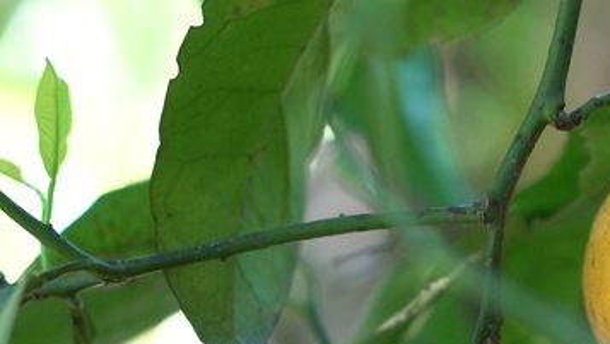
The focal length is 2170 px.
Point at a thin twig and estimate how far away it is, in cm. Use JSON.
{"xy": [243, 245], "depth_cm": 50.5}
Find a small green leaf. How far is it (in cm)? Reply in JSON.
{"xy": [52, 120], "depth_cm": 52.2}
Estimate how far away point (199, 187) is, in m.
0.540
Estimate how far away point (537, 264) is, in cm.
64.2
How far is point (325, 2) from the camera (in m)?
0.548
